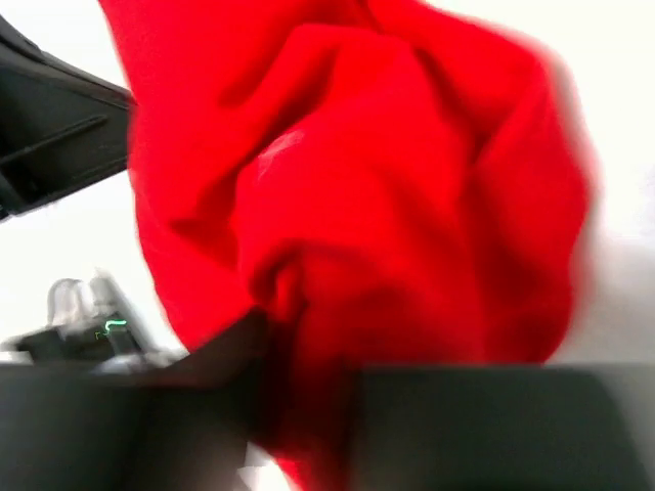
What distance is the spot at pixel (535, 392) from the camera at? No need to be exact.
3 cm
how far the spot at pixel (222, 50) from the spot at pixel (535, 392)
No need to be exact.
13 cm
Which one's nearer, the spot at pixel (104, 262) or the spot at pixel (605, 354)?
The spot at pixel (605, 354)
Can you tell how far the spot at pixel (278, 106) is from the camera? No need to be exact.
12 cm
